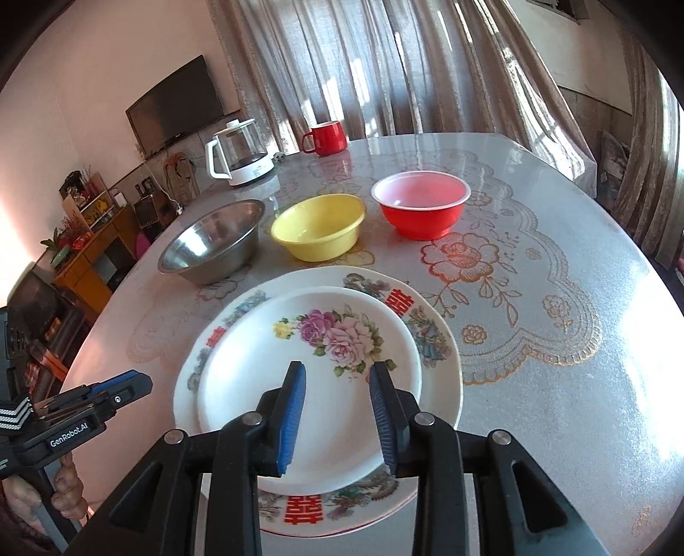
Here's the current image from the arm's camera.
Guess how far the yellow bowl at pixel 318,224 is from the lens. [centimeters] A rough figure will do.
Somewhere near 34 cm.
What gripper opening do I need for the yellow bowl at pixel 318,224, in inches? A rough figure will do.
roughly 4 in
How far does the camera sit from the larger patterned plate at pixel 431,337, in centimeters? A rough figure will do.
About 16 cm.
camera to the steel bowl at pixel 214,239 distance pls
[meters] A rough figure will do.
0.37 m, roughly.
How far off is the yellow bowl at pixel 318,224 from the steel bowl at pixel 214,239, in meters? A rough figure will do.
Estimated: 0.17 m.
